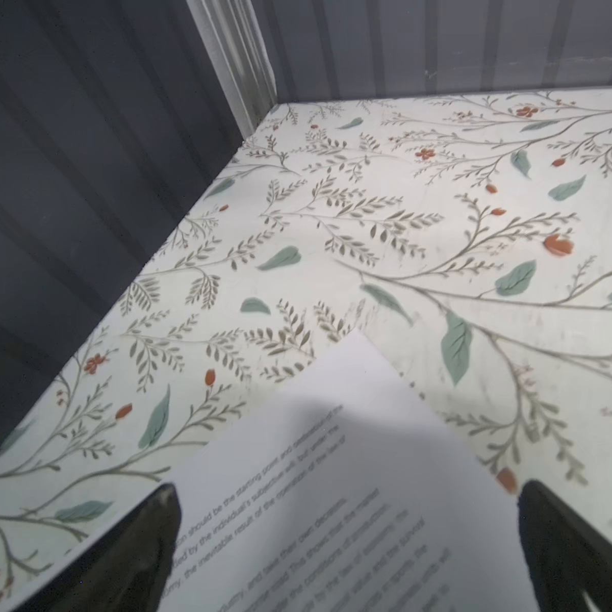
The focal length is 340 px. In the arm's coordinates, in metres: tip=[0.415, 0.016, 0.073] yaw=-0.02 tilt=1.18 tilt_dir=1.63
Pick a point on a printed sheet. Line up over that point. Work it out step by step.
Printed sheet: at (336, 529)
Spot straight below the gripper: (372, 540)
Error right in the image ≈ -0.015 m
Error up in the image ≈ 0.004 m
Image right, in the arm's axes = (cos(yaw), sin(yaw)) = (cos(-0.02), sin(-0.02)) = (1.000, -0.020)
Image up, in the arm's axes = (-sin(yaw), cos(yaw)) = (0.020, 1.000)
Move = error right × image right + error up × image up = -0.015 × (1.000, -0.020) + 0.004 × (0.020, 1.000) = (-0.015, 0.004) m
Target = tip + move = (0.415, 0.016) + (-0.015, 0.004) = (0.400, 0.020) m
Length of the move = √((-0.015)² + 0.004²) = 0.016 m
Already lined up (within 0.02 m)? 0.016 < 0.02, so yes
